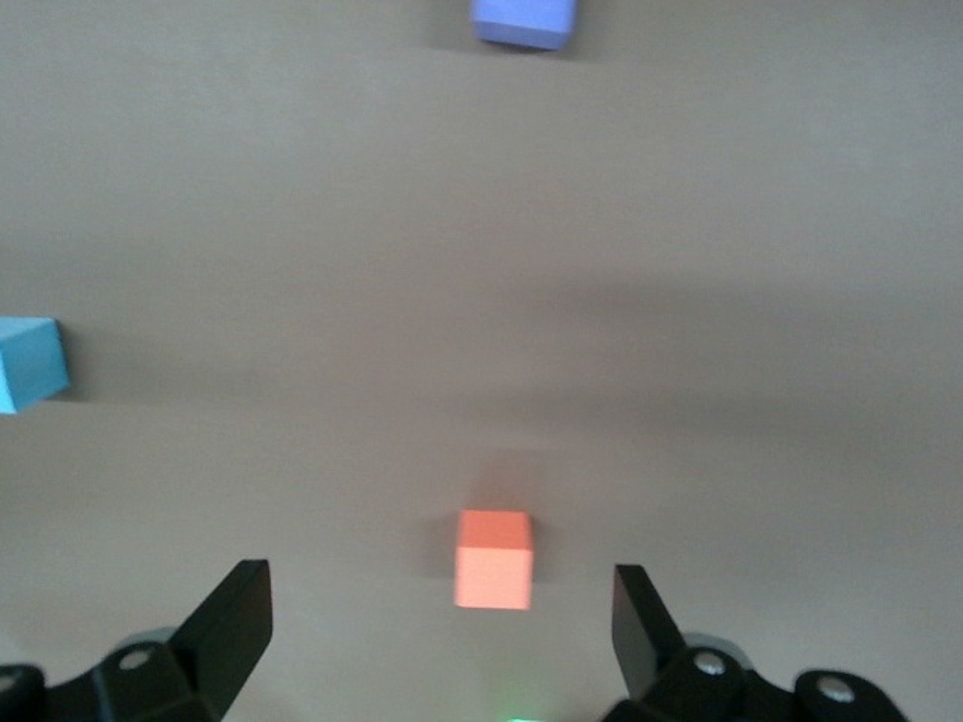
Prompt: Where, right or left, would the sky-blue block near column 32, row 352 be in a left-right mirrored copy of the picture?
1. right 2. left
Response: 1

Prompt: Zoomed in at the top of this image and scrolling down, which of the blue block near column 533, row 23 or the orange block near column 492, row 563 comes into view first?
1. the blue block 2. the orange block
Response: 1

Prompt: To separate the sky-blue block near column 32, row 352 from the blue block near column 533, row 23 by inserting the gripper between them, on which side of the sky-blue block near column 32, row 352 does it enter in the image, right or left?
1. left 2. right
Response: 2

